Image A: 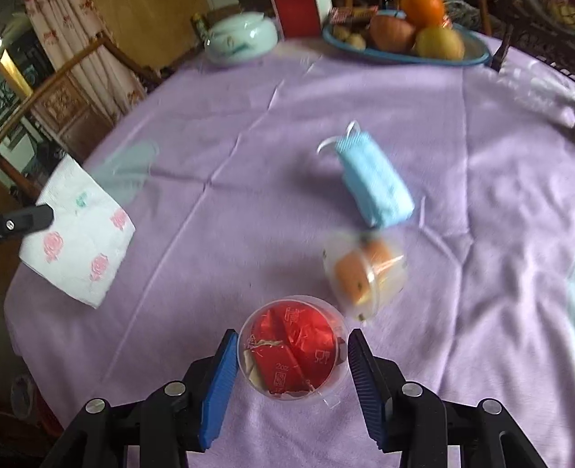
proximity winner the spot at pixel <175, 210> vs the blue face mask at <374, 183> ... The blue face mask at <374, 183>
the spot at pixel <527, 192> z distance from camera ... 7.4 inches
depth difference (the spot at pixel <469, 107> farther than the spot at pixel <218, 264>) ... 1.9 inches
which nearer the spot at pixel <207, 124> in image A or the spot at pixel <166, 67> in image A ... The spot at pixel <207, 124> in image A
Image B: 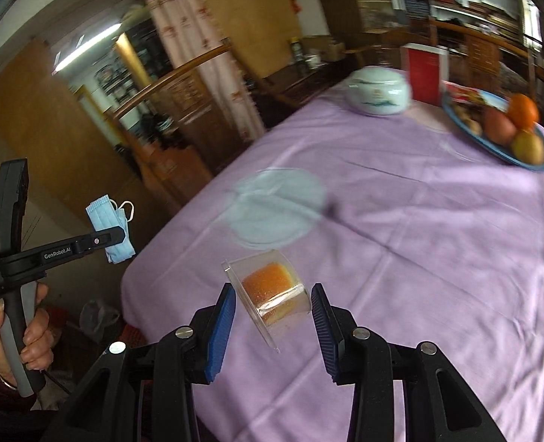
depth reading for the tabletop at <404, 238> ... 9.9 inches
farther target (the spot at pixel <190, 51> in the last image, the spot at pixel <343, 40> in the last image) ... The spot at pixel <343, 40> in the last image
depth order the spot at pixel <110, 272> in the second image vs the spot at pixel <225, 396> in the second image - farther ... The spot at pixel <110, 272> in the second image
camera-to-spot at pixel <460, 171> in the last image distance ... 10.6 inches
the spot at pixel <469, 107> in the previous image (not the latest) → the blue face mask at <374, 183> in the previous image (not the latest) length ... 8.5 inches
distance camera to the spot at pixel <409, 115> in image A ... 10.6 inches
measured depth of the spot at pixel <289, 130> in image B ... 17.9 inches
